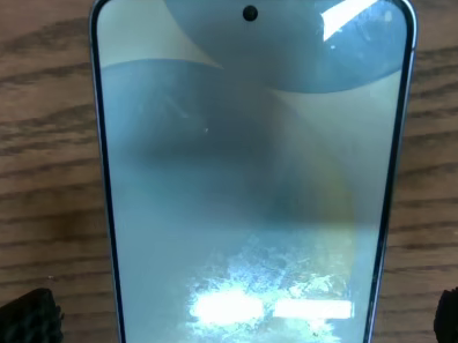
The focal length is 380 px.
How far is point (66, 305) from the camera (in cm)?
12.0
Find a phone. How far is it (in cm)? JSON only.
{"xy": [252, 77], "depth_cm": 9.0}
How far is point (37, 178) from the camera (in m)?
0.107
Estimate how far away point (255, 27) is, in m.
0.086
